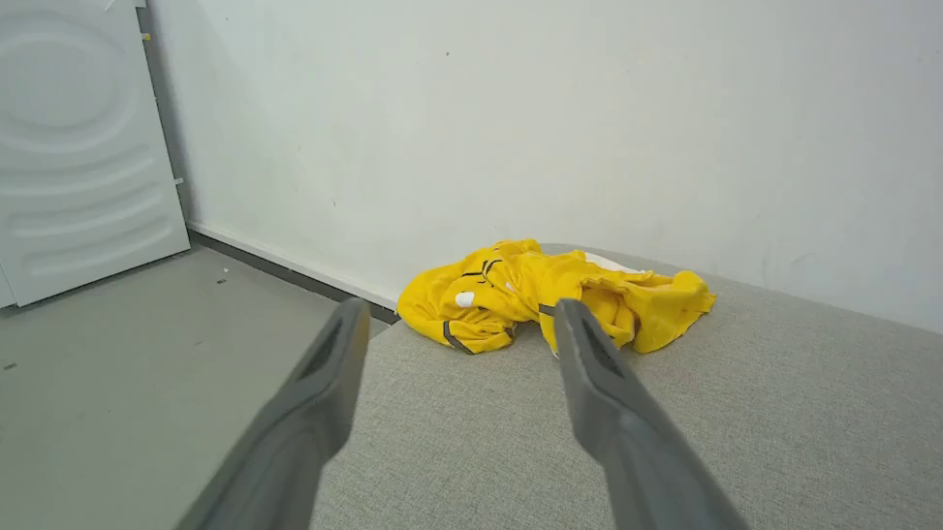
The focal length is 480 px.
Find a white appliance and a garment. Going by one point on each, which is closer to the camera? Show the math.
White appliance: pixel (4, 41), depth: about 96.9 cm
Garment: pixel (465, 302), depth: about 39.8 cm
Comparison: 39.8 < 96.9
Answer: garment
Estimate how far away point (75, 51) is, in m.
1.082
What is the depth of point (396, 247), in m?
1.035
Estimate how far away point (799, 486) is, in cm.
26.1
